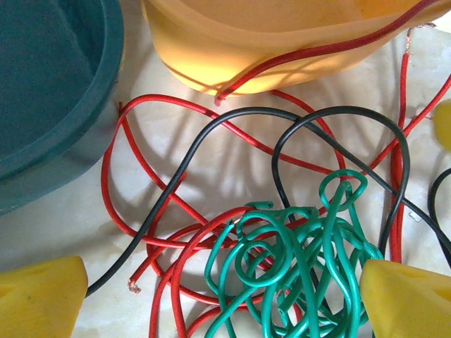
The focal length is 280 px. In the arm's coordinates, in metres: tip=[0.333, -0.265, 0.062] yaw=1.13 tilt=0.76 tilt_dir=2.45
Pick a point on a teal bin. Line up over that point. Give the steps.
Teal bin: at (61, 46)
Spot straight below the gripper: (205, 266)
Error right in the picture ~ -0.078 m
Error up in the picture ~ 0.110 m
Picture right, in the arm's axes = (cos(yaw), sin(yaw)) = (cos(1.13), sin(1.13)) = (0.427, 0.904)
Picture up, in the arm's axes = (-sin(yaw), cos(yaw)) = (-0.904, 0.427)
Move = error right * picture right + error up * picture up = -0.078 * (0.427, 0.904) + 0.110 * (-0.904, 0.427) = (-0.133, -0.024) m
Goal = tip + move = (0.333, -0.265) + (-0.133, -0.024) = (0.200, -0.289) m
Length of the move = sqrt((-0.133)**2 + (-0.024)**2) = 0.135 m
Already lined up (within 0.02 m)? 0.135 >= 0.02, so no
